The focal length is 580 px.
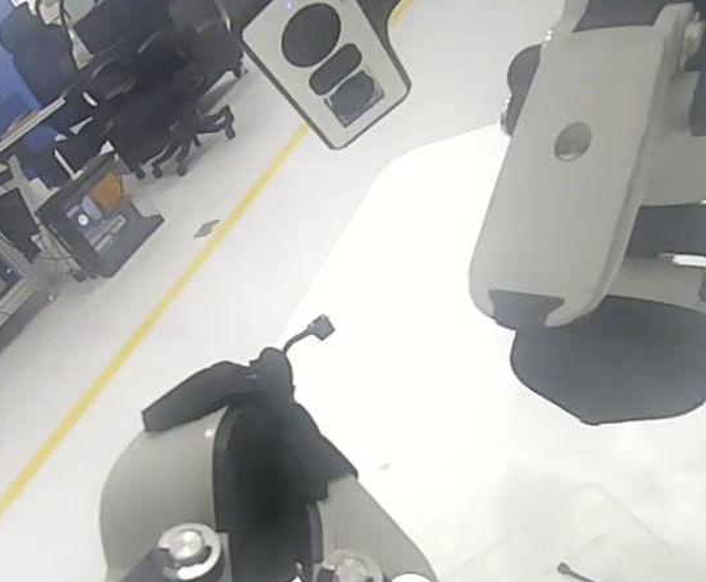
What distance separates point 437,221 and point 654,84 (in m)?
0.50

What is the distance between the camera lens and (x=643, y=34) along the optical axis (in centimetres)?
14.0

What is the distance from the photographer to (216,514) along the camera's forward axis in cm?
9.7

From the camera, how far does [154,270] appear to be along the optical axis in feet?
9.37

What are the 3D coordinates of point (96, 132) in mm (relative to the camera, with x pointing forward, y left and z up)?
(3659, 1576, 906)

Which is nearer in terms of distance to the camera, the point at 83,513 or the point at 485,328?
the point at 485,328

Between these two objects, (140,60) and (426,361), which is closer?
(426,361)

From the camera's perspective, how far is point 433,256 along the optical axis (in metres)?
0.58

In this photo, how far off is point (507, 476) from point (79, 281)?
3259 mm

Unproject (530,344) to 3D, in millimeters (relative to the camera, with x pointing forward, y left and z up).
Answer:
(213, -60, -22)

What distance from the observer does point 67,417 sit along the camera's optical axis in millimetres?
2073

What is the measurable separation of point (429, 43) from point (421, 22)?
0.41 metres

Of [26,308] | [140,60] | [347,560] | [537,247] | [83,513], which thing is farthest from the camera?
[140,60]

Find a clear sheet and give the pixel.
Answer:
(583, 535)

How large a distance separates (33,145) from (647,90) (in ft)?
12.22

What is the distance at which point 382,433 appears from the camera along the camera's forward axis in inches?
16.94

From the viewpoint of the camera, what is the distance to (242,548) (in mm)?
104

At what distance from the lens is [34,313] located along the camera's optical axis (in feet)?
10.32
